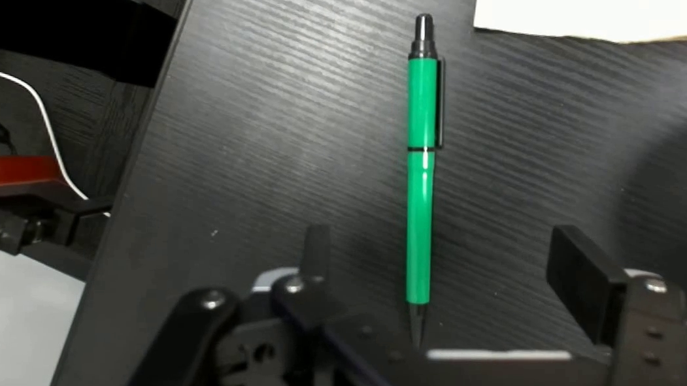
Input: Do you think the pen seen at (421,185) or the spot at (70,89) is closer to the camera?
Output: the pen seen at (421,185)
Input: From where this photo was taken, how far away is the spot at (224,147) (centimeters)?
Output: 21.6 cm
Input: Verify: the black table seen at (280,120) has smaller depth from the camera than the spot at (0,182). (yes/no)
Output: yes
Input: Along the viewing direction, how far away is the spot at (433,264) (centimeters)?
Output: 21.1 cm
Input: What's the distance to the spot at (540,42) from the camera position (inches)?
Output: 7.7 in
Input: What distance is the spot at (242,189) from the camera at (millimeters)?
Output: 217 mm
